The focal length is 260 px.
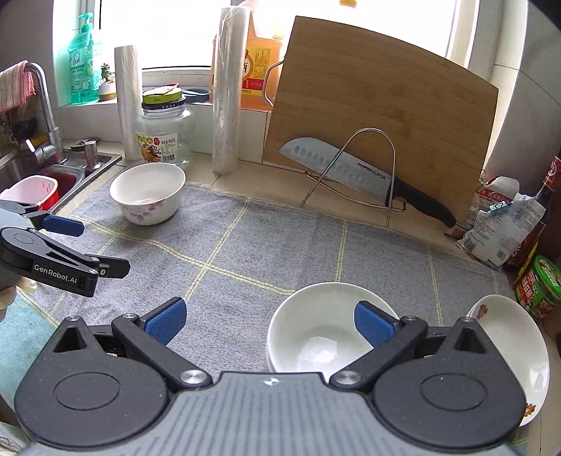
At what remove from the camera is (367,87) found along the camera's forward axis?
13.02 inches

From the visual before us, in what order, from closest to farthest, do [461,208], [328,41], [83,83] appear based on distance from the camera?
1. [328,41]
2. [461,208]
3. [83,83]

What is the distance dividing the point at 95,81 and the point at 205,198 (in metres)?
0.54

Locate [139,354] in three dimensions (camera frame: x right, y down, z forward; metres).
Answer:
(-0.040, 0.035, 0.060)

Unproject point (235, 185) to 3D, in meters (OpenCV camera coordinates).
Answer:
(-0.076, -0.073, 0.439)

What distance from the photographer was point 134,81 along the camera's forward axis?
38.3 cm

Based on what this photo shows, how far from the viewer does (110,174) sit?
42.9 centimetres

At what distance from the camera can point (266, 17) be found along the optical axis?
0.36 metres

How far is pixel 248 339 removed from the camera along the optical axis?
0.774ft

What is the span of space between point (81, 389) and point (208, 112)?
0.51m

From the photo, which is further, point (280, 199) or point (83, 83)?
point (83, 83)

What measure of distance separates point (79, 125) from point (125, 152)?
11.09 inches

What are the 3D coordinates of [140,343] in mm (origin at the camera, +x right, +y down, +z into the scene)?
(-41, 34, 63)

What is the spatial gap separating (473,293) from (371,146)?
27.7 centimetres

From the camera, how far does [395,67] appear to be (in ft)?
1.01

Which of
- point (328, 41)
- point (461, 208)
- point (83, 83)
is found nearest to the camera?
point (328, 41)

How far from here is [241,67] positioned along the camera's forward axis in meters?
0.35

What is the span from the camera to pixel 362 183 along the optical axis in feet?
1.23

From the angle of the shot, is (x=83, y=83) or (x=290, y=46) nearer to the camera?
(x=290, y=46)

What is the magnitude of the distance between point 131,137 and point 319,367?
517 millimetres

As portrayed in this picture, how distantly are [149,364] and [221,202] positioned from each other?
0.34 metres

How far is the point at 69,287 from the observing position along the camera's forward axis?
0.13 metres

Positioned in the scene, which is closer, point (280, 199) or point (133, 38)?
point (280, 199)
